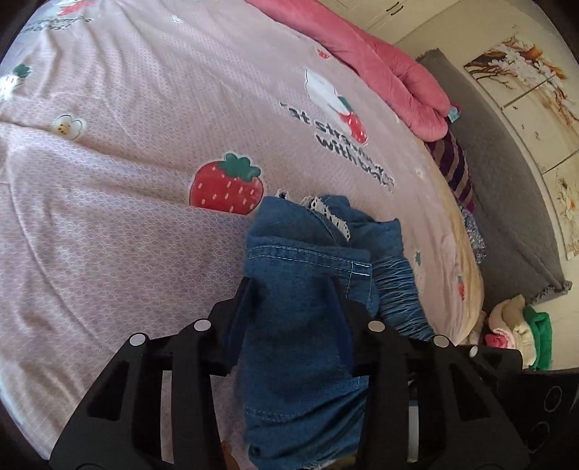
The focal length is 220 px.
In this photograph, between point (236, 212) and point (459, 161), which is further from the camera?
point (459, 161)

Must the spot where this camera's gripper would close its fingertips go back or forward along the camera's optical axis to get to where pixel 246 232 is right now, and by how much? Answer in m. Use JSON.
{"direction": "forward", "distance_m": 0.029}

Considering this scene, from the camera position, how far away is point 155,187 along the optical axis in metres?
0.129

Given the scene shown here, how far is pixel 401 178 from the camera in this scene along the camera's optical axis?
0.391 m

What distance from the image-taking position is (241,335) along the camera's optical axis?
0.286ft

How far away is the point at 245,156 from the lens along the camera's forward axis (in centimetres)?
18.5

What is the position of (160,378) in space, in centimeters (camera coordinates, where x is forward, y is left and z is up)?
(6.2, 4.9, -5.7)

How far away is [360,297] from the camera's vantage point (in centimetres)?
12.4

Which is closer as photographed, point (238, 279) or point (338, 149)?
point (238, 279)

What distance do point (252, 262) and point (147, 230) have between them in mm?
69

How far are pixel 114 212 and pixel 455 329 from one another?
56.7 centimetres

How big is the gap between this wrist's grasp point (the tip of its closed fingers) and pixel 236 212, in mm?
70

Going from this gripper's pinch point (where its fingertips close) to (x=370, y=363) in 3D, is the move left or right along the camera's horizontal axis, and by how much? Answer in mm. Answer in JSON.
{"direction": "right", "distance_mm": 28}

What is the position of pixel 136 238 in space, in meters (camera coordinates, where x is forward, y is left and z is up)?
(0.112, 0.091, -0.004)

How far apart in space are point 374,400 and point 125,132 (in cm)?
20.5

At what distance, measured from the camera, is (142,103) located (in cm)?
13.6

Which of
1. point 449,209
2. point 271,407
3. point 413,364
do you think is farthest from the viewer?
point 449,209

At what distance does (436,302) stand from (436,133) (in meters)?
0.915

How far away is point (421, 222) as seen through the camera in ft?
1.229

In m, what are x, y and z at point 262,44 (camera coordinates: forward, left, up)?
(0.273, 0.044, 0.312)

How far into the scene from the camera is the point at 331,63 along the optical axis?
40.9 cm

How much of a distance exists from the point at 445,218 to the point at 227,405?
611mm

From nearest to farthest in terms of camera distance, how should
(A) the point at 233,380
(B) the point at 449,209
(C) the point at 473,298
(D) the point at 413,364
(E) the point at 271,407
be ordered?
(D) the point at 413,364 → (E) the point at 271,407 → (A) the point at 233,380 → (C) the point at 473,298 → (B) the point at 449,209

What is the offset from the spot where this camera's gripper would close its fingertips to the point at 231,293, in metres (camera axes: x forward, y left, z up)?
(0.006, 0.037, -0.005)

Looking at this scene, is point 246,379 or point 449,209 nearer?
point 246,379

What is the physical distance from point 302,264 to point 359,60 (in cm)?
66.3

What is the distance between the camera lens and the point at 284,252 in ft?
0.390
